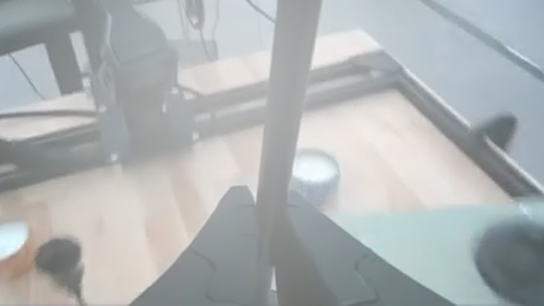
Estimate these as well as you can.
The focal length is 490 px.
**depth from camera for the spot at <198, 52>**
66.3in

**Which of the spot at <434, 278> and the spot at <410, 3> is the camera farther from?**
the spot at <410, 3>

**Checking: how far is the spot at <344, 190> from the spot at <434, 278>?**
10.4in

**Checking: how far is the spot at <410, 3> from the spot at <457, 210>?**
109.2in

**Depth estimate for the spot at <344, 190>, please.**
23.3in

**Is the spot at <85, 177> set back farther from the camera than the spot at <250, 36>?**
nope

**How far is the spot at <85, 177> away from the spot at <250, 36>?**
82.4in

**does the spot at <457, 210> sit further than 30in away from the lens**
nope

